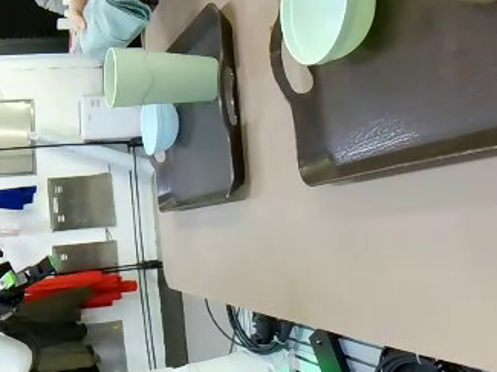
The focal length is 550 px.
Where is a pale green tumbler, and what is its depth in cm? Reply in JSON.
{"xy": [138, 77], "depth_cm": 72.1}
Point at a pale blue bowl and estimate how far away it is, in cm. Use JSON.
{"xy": [159, 118], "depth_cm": 92.0}
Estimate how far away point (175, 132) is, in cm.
95.0
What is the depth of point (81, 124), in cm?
405.6
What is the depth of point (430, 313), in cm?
44.6
